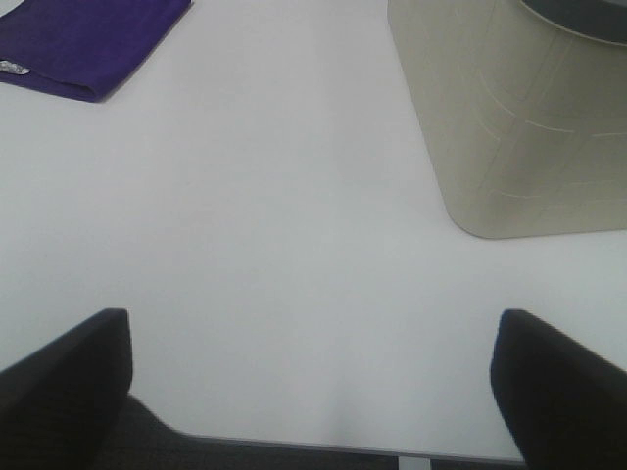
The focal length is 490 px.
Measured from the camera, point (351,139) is 46 cm away.
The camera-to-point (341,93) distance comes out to 49 cm.
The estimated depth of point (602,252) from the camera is 38 cm.
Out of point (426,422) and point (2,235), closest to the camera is point (426,422).
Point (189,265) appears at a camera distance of 38 cm.
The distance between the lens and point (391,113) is 47 cm.
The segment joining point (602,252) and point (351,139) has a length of 23 cm.
